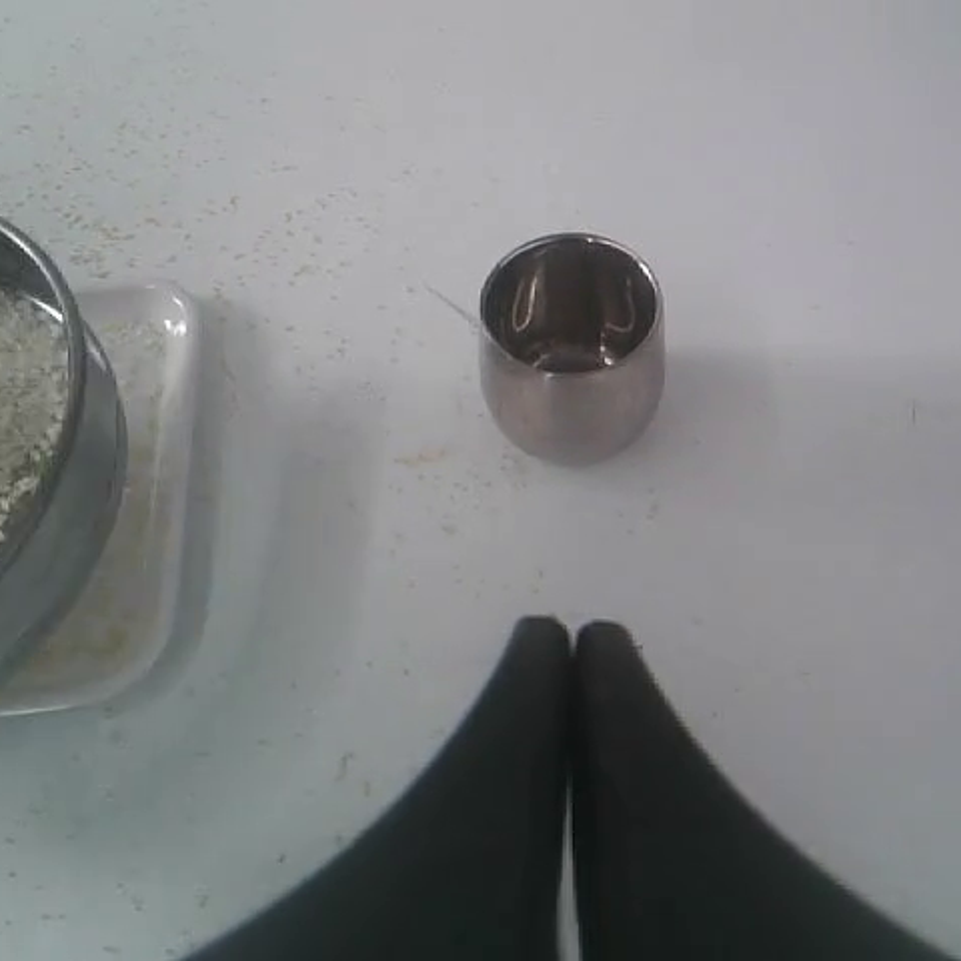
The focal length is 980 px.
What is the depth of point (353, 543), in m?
0.40
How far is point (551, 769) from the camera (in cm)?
8.6
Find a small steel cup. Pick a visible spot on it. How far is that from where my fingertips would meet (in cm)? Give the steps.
Where the fingertips would meet: at (571, 702), depth ≈ 12.0 cm
Small steel cup: at (571, 301), depth ≈ 40.3 cm
Ahead = object depth - fingertip depth = 40.3 - 12.0 = 28.3 cm
Right of the fingertips ≈ -0.1 cm
Down from the fingertips ≈ -8.9 cm
Distance = √(ahead² + right² + down²) = √(28.3² + (-0.1)² + (-8.9)²) = 29.7 cm
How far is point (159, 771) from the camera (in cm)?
35.8
